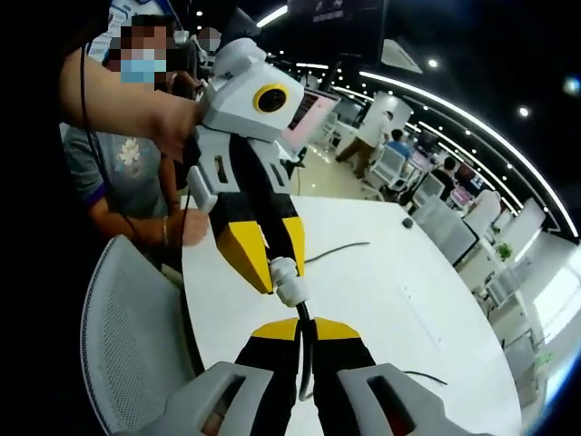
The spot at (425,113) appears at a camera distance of three thousand eight hundred thirty-one millimetres.
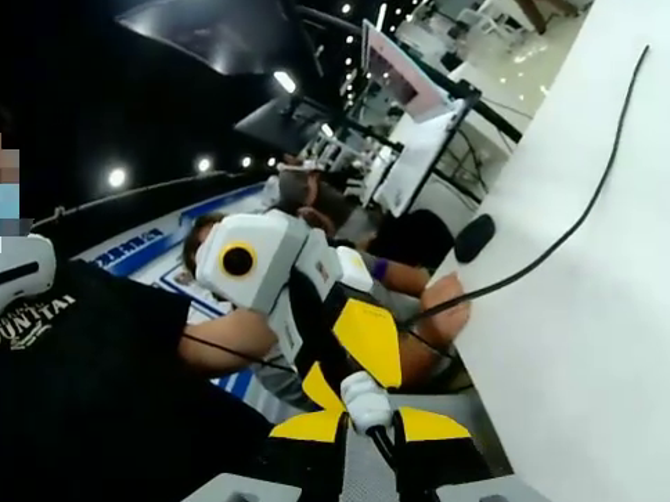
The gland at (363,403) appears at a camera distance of one hundred eight millimetres.
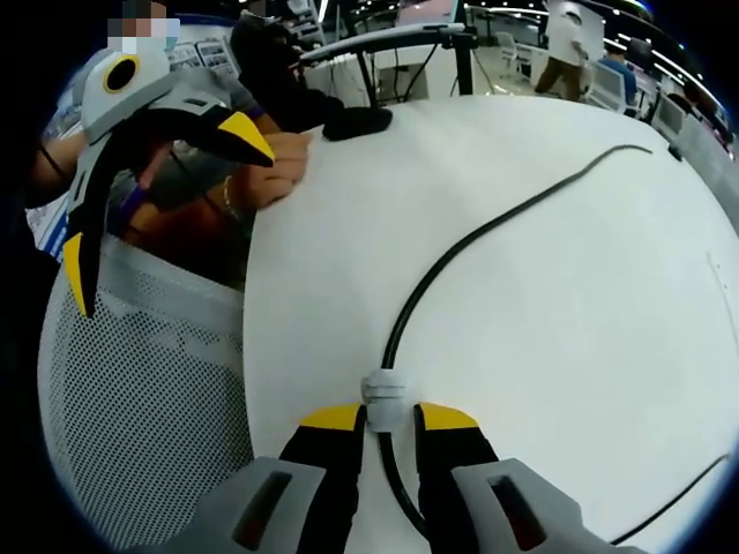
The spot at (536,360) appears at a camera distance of one hundred twenty millimetres.
